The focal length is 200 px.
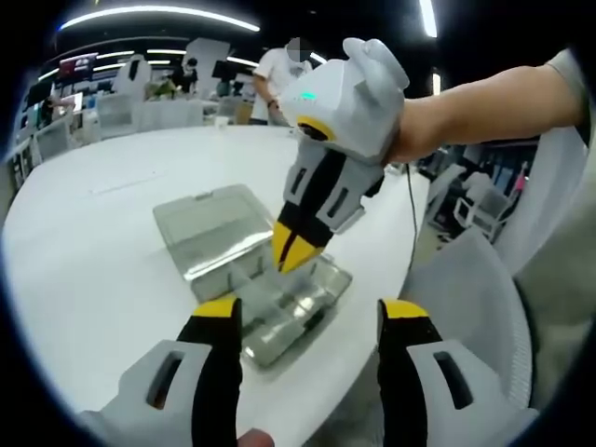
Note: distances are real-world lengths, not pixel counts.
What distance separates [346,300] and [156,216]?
29.0cm

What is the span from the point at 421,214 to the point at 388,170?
20.29 inches

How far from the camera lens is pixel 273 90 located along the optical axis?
129.6cm

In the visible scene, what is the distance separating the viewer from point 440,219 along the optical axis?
2.389 meters

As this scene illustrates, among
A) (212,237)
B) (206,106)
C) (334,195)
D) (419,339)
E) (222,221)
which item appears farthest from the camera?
(206,106)

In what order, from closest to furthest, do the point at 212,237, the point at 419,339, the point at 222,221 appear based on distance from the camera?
the point at 419,339 < the point at 212,237 < the point at 222,221

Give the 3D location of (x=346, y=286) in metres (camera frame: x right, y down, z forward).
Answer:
(0.051, 0.087, 0.234)

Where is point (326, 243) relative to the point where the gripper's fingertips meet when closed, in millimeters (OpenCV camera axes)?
(20, -28, 45)

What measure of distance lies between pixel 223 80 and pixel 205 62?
1193 mm

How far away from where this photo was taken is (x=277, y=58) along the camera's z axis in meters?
1.190

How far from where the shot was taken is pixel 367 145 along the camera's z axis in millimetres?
115

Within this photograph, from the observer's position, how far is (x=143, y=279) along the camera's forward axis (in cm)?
18.9

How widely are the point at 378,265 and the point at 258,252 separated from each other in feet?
0.760

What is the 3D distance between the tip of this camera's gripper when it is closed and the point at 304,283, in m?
0.160

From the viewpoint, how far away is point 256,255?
0.249 meters

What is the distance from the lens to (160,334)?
5.69 inches

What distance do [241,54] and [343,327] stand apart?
517.5 cm

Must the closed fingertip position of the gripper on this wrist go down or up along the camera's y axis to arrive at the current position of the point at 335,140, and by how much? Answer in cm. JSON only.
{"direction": "up", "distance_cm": 9.9}

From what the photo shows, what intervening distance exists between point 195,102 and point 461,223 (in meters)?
2.877

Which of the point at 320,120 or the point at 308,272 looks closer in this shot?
the point at 320,120

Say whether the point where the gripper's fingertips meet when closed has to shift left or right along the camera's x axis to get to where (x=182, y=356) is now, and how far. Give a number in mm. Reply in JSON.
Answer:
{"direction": "left", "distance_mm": 44}

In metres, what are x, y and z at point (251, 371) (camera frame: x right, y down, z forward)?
(-0.057, 0.159, 0.153)

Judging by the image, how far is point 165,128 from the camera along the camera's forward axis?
821 millimetres

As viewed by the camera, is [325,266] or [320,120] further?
[325,266]

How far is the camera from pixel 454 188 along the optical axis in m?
2.113

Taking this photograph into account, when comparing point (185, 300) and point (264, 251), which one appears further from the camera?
point (264, 251)

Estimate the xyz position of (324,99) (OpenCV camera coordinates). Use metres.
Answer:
(0.010, -0.065, 0.095)
